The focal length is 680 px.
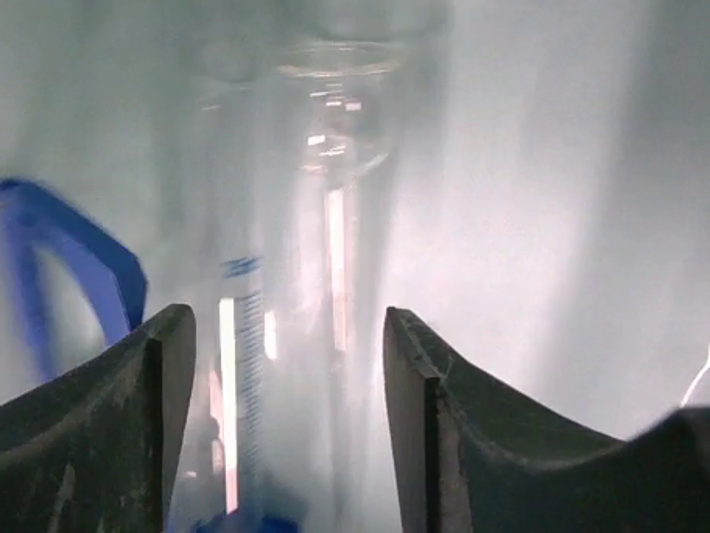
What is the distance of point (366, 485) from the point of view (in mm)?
236

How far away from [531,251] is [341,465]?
100 mm

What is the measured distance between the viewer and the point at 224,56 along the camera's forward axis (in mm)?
187

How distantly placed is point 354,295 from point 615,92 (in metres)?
0.092

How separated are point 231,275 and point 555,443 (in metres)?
0.153

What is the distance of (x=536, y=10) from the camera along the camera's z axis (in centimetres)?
16.6

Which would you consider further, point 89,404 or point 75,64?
point 75,64

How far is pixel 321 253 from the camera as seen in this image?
205 millimetres

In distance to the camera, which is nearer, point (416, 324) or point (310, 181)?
point (416, 324)

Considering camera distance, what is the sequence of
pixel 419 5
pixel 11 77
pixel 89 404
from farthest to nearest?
pixel 11 77
pixel 419 5
pixel 89 404

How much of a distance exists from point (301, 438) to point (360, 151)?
103 mm

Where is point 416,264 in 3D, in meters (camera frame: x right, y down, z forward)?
(0.018, -0.001, 0.200)

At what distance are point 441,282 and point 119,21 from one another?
118mm

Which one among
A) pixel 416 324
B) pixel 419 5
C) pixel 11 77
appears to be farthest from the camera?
pixel 11 77

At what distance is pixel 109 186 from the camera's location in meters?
0.200

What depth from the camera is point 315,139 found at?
0.192 metres

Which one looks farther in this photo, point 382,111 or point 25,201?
point 25,201

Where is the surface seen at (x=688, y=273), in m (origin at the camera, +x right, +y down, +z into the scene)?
(0.087, 0.002, 0.182)

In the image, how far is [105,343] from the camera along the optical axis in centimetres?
22.6

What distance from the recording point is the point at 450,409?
0.293 feet

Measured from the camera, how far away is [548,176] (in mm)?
181

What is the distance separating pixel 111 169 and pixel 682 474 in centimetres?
18.8

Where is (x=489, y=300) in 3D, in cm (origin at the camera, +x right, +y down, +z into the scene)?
(3.9, 1.0, 19.9)
